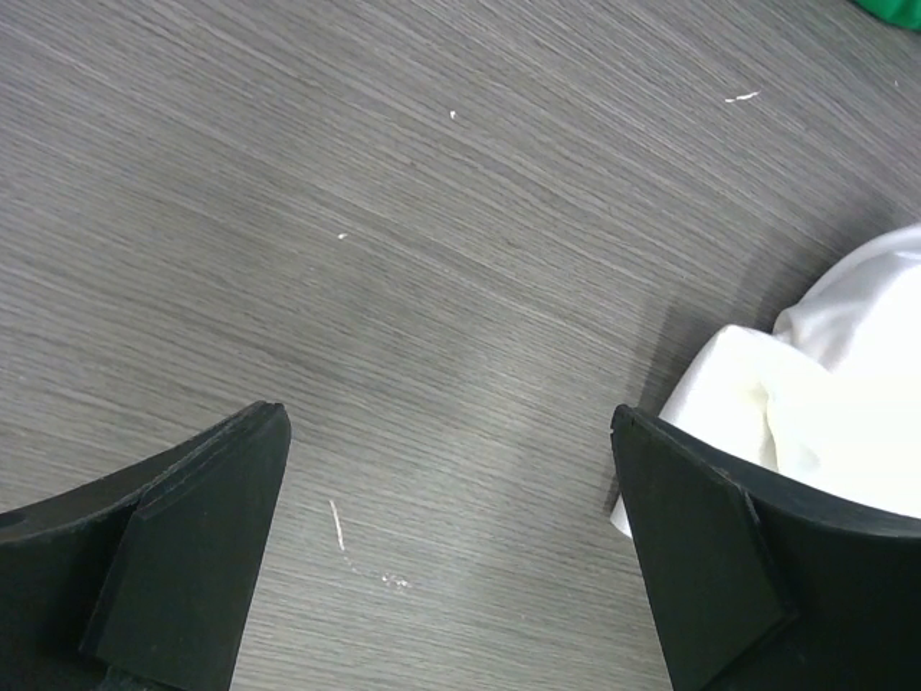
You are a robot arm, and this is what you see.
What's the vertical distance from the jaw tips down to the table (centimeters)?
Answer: 10.2 cm
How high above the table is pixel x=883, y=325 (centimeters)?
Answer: 6.4 cm
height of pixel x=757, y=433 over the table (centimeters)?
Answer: 5.2 cm
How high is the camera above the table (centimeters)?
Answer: 24.3 cm
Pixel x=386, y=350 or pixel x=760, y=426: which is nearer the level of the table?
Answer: pixel x=386, y=350
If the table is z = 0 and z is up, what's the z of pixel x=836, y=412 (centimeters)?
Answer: 6.2 cm
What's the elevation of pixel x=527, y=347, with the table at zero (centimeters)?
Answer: 0.0 cm
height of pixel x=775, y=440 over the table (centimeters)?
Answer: 5.3 cm
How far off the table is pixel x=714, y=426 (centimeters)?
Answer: 4.6 cm
